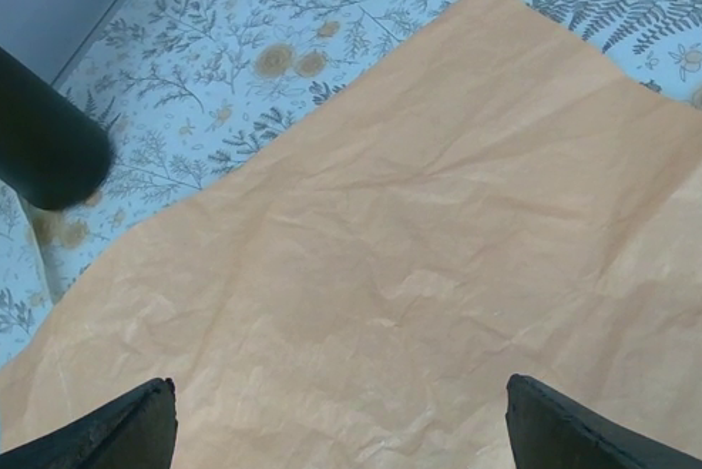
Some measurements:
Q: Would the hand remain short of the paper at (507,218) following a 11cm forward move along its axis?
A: yes
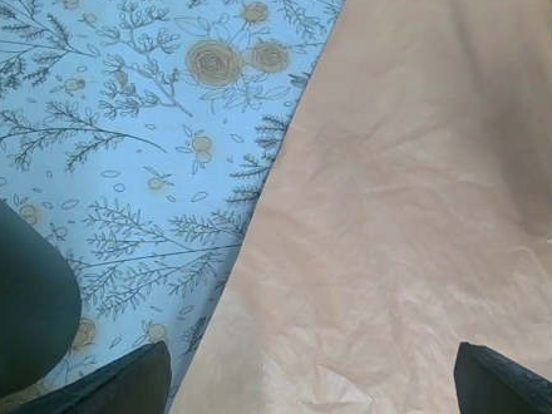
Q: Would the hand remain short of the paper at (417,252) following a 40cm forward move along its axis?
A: no
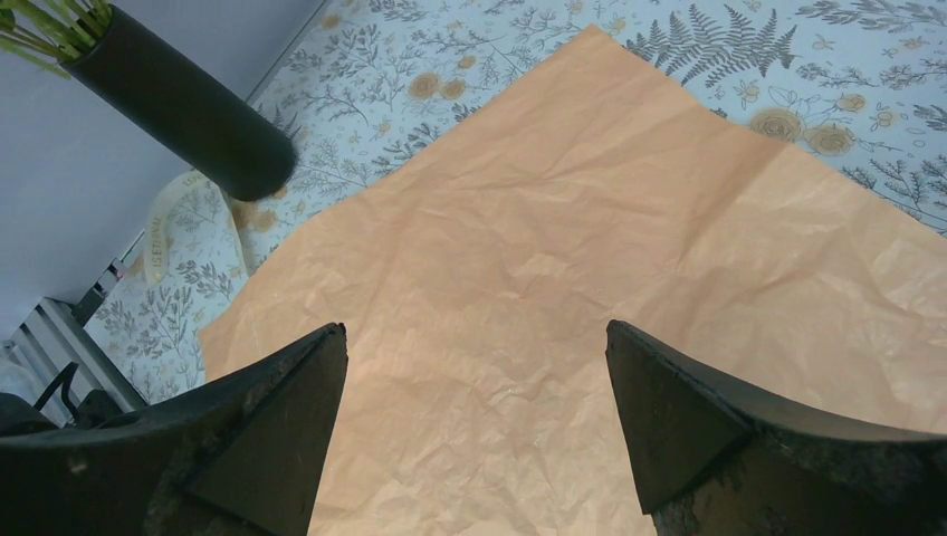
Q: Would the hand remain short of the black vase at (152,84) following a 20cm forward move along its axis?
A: yes
